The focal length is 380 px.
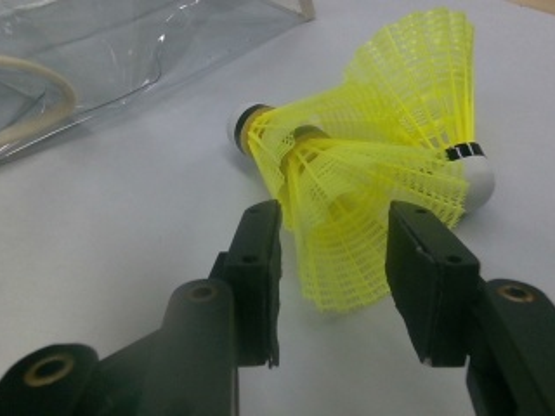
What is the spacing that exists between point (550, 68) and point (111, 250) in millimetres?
264

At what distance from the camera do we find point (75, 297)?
15.6 centimetres

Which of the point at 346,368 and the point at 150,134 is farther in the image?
the point at 150,134

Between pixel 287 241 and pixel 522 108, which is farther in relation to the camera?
pixel 522 108

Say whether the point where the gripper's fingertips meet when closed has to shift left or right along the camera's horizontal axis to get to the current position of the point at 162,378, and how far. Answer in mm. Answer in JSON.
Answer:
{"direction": "left", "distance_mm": 32}

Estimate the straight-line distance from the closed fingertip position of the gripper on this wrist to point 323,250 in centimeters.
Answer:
2.2

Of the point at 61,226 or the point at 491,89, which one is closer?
the point at 61,226

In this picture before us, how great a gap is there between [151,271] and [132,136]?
0.093 m

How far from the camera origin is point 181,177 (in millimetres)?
192

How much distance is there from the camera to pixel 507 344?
5.6 centimetres

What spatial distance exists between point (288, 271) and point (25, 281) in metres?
0.111

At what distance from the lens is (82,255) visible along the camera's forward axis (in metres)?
0.169

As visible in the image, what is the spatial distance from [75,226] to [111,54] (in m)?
0.156

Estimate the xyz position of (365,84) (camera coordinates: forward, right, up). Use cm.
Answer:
(15.6, 3.7, 5.2)

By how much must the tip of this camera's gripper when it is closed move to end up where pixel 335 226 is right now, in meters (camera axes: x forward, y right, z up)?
(0.028, 0.006, 0.000)

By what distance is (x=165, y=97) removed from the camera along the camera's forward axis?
9.36 inches

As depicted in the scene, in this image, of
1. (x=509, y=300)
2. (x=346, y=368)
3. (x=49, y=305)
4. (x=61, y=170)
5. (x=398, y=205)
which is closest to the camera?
(x=509, y=300)

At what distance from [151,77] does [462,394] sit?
0.804 feet

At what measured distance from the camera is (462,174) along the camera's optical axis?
14.3 centimetres

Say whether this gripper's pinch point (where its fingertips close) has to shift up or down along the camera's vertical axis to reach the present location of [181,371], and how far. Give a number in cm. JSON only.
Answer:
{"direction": "down", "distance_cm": 1.7}

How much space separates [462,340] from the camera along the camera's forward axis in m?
0.072

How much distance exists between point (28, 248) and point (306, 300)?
12.7 centimetres

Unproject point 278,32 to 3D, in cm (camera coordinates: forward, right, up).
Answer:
(27.5, 0.1, 12.9)

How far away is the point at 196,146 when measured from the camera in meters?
0.206

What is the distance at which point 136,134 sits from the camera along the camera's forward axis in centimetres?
21.8

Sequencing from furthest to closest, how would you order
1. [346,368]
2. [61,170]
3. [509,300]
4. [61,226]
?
[61,170]
[61,226]
[346,368]
[509,300]

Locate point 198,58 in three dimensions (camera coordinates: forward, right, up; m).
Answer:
(0.262, -0.054, 0.103)
